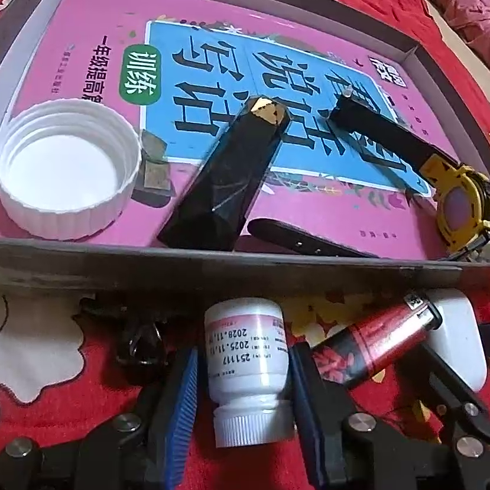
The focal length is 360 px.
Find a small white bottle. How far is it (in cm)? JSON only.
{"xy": [245, 333], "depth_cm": 11.0}
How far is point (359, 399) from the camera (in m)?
0.134
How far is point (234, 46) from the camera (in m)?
0.192
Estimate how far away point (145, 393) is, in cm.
9.2
